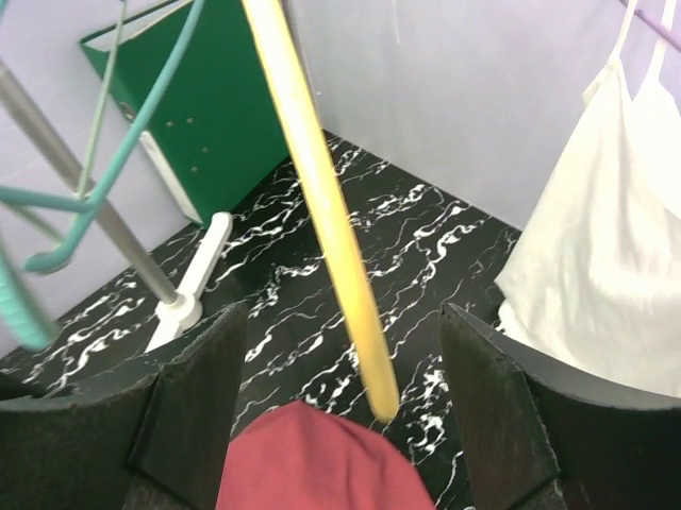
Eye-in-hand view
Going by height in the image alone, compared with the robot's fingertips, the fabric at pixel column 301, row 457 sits lower.
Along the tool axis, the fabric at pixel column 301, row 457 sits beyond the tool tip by 3.8 cm.
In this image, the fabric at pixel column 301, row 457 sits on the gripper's left.
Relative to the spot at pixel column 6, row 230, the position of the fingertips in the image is lower.
